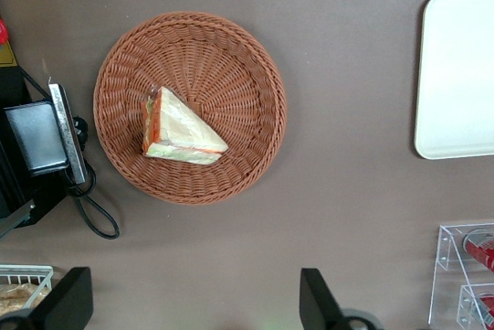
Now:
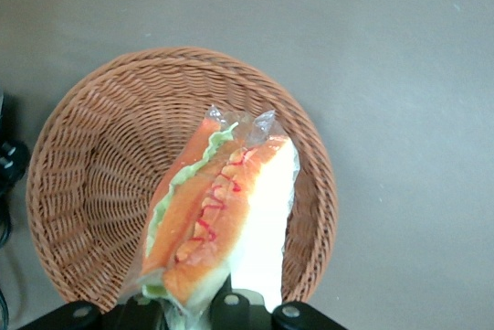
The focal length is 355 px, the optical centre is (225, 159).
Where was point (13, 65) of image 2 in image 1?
[51, 70]
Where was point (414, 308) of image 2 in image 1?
[351, 119]
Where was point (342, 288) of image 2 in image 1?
[306, 125]
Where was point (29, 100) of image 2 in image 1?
[71, 89]
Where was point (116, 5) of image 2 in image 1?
[99, 5]
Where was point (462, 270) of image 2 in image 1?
[370, 85]
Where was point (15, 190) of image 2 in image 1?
[86, 149]
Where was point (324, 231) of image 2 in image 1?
[277, 91]
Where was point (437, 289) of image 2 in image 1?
[361, 102]
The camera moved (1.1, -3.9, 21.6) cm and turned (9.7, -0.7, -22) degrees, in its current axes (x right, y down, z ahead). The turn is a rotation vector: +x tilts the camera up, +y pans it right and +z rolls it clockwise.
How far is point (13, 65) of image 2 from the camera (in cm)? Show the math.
Match in image 1: (51, 70)
Lens distortion: small
Corrected for the turn = (51, 70) rotated by (-9.7, 0.7, 22) degrees = (96, 76)
Parallax in x = 96 - 13 = 83 px
Pixels from centre = 96 - 225 = -129 px
Depth = (focal length * move right - pixels from centre * move ahead) / parallax = (355 * 1.1 - (-129) * 21.6) / 83 = (390.5 - (-2786.4)) / 83 = 3176.9 / 83 = 38.3 cm
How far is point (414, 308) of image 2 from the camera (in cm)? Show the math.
Match in image 1: (351, 119)
Lens distortion: small
Corrected for the turn = (351, 119) rotated by (-9.7, 0.7, 22) degrees = (351, 229)
Parallax in y = 229 - 308 = -79 px
Pixels from centre = 229 - 159 = 70 px
Depth = (focal length * move down - pixels from centre * move ahead) / parallax = (355 * (-3.9) - 70 * 21.6) / (-79) = (-1384.5 - 1512) / (-79) = -2896.5 / (-79) = 36.7 cm
